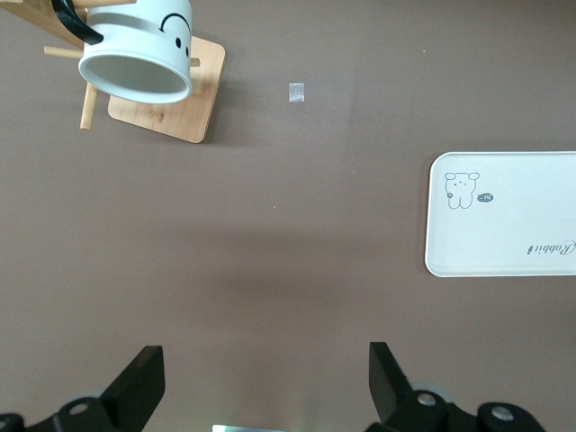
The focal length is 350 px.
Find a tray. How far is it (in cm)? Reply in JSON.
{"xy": [502, 207], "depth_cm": 60.2}
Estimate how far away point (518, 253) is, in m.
0.616
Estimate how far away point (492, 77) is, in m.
0.566
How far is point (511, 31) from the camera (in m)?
0.554
